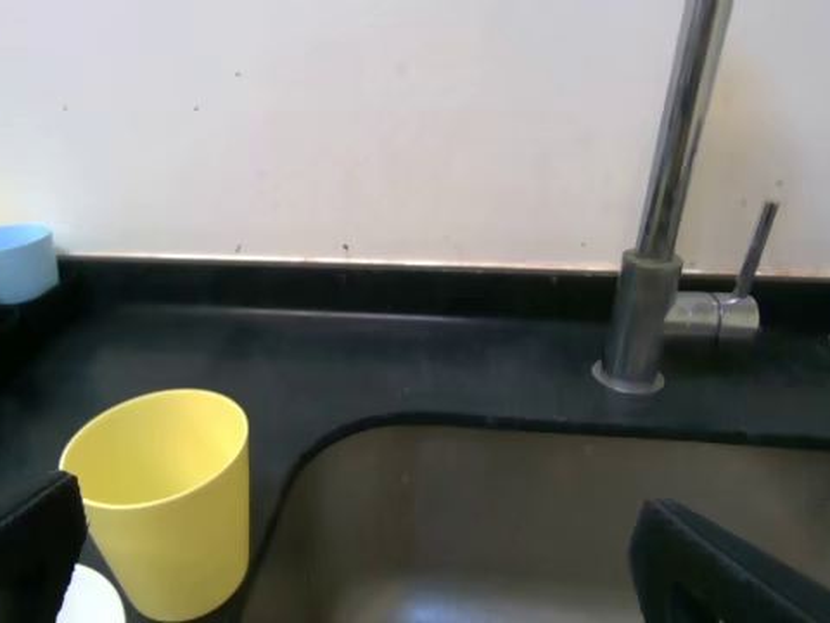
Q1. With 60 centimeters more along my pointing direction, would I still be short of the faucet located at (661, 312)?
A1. no

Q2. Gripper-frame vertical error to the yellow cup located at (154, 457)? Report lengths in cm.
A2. You'd move 11.9 centimeters down.

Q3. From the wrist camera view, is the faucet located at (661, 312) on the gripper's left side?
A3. no

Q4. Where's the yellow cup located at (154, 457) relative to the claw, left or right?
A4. Looks like left.

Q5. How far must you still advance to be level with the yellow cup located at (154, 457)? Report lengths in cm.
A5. 13.7 centimeters from the fingertips.

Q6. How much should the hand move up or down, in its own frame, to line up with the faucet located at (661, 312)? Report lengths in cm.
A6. It's 10.5 centimeters down in the gripper's frame.

